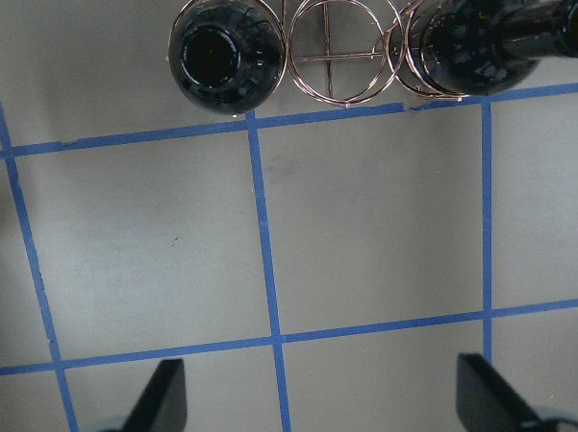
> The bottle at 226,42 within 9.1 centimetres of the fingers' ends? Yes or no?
No
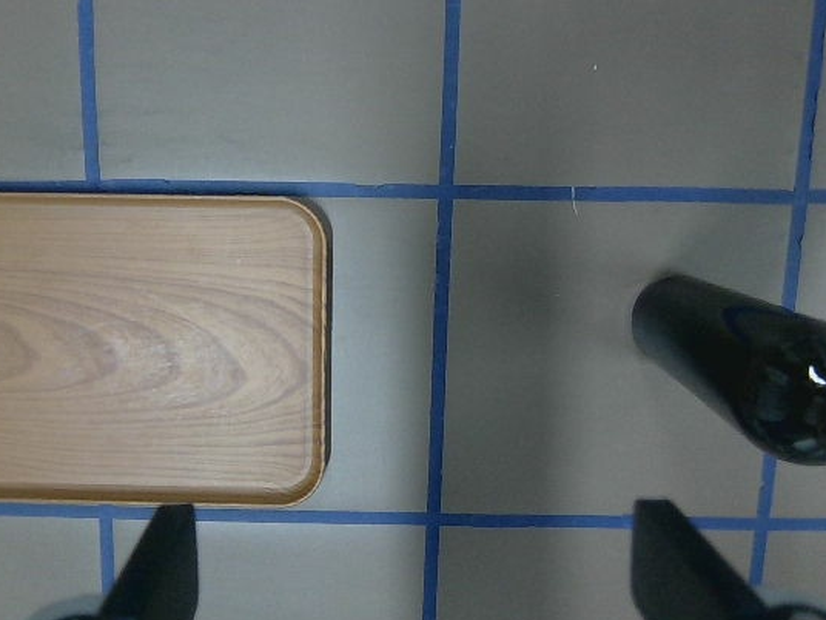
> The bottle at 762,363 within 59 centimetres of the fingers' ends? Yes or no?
Yes
